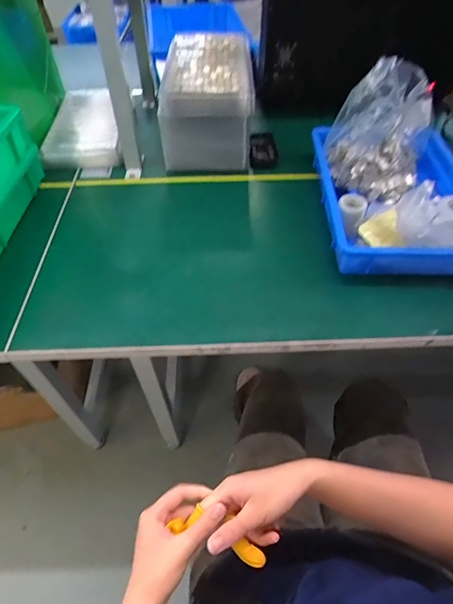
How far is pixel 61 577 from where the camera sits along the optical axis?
0.96m

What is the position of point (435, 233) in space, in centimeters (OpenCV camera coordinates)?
(28.5, -9.3, 51.1)

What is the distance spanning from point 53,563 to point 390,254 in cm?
111.1

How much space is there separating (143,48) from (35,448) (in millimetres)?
1132

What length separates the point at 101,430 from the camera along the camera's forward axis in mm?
1130

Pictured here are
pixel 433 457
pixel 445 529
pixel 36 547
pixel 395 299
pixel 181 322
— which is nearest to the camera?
pixel 445 529

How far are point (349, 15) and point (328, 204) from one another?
401 millimetres

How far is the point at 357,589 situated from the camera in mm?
347

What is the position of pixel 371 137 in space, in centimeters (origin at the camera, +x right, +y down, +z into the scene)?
(24.5, -27.7, 63.1)

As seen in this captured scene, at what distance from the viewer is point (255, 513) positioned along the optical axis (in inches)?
15.20

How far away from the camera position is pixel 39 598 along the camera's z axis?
94.4cm

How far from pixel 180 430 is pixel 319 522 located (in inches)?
26.78

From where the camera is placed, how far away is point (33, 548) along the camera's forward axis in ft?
3.27

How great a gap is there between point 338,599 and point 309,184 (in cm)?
67.3

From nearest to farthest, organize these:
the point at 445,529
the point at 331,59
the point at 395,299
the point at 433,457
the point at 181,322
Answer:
the point at 445,529 → the point at 395,299 → the point at 181,322 → the point at 331,59 → the point at 433,457

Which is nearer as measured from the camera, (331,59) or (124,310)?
(124,310)

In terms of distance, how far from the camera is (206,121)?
756 millimetres

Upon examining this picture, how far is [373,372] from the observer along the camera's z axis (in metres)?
1.24

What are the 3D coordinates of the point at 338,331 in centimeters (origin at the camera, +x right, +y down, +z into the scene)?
(19.0, 5.1, 63.6)

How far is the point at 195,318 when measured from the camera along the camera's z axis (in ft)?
2.36

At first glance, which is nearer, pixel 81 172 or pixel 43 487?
pixel 81 172

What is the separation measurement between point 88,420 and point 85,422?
2.5cm

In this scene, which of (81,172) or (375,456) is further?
(81,172)
